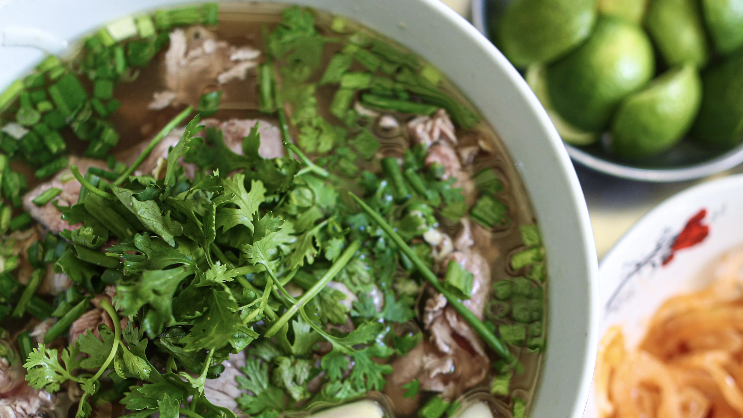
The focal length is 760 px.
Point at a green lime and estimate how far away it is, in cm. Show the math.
Position in the image: (600, 73)
Edges: (562, 116), (641, 29)
Apparent size = sqrt((641 - 562)^2 + (116 - 29)^2) = 118 px
Real size ≈ 3.4 cm
Distance = focal length * real size / apparent size = 760 * 3.4 / 118 = 21.9 cm
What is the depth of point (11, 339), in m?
0.175
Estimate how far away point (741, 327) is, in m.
0.220
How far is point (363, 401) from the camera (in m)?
0.177
